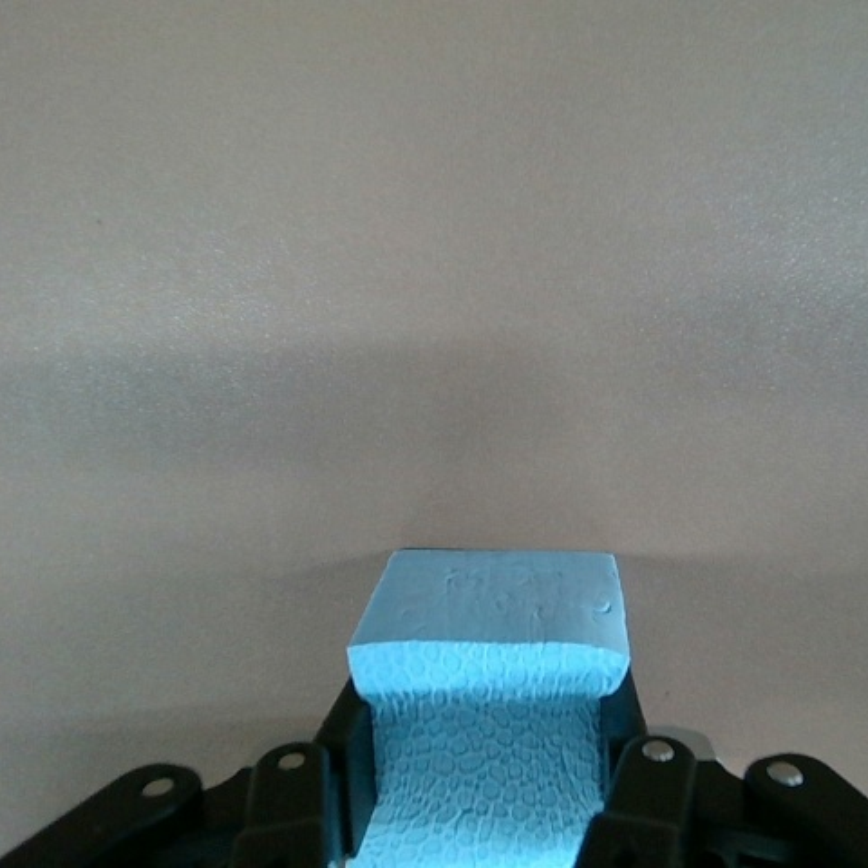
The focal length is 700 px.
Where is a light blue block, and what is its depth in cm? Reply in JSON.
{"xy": [487, 655], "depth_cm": 13.7}
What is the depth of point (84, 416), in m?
0.190
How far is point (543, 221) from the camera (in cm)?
17.9
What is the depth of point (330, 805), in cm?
10.4
